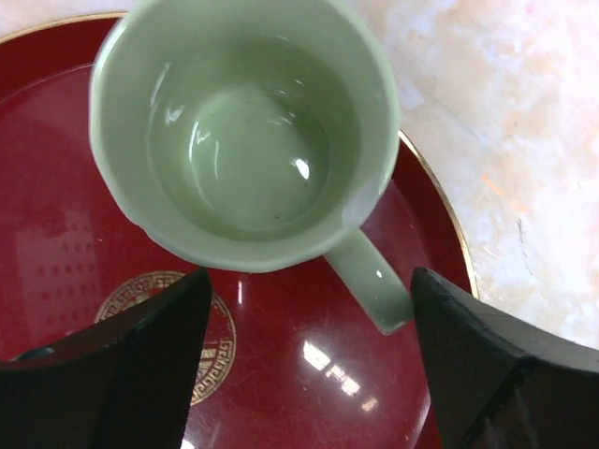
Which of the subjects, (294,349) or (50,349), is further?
(294,349)

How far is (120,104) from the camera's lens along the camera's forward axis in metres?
0.12

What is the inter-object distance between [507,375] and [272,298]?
0.14 metres

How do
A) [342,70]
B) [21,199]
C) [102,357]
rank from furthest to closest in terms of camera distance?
1. [21,199]
2. [342,70]
3. [102,357]

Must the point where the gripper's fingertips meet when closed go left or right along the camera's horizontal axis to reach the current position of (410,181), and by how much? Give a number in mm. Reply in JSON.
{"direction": "right", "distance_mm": 49}

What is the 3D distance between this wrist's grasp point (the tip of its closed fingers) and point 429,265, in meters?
0.08

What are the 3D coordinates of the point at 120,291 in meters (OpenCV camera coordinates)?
(-0.088, 0.033, 0.201)

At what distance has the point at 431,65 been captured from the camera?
0.682ft

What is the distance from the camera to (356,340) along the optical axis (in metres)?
0.21

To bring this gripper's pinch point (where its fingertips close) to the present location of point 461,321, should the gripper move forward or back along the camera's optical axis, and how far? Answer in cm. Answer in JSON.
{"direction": "back", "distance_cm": 5.2}

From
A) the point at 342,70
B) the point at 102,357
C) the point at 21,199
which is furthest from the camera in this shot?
the point at 21,199

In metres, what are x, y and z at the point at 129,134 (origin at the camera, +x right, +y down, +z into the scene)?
(-0.050, -0.027, 0.121)

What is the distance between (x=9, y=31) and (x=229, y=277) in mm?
160

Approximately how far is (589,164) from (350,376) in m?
0.17

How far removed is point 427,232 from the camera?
0.660 feet

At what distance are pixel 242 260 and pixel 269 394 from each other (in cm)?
11.5

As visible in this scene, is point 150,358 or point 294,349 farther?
point 294,349

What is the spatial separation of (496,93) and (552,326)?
13.0 cm

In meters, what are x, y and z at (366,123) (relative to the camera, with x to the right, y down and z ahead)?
(0.021, -0.032, 0.128)

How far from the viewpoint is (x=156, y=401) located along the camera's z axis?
9.6 centimetres

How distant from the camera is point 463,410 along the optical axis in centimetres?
9.7

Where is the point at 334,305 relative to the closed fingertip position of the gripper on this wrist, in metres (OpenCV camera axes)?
(0.014, 0.022, 0.056)

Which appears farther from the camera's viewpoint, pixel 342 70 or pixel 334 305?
pixel 334 305

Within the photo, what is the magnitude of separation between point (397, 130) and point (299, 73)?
0.153 ft

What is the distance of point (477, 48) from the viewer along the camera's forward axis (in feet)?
0.69

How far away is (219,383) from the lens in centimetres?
20.5

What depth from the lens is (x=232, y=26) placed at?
0.13 meters
